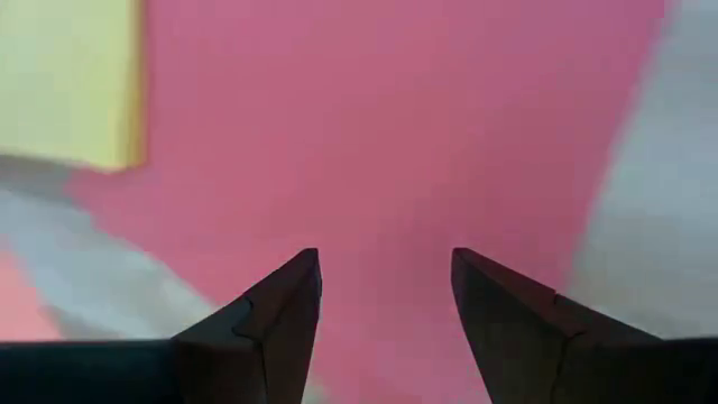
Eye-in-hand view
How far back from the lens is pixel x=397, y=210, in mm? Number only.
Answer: 141
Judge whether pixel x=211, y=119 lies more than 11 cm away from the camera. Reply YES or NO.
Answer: YES.
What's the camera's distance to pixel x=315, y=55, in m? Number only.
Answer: 0.152
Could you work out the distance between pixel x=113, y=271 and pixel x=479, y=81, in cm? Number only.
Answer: 21.8
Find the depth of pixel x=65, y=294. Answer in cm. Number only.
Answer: 22.9
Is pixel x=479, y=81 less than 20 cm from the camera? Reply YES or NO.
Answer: YES.
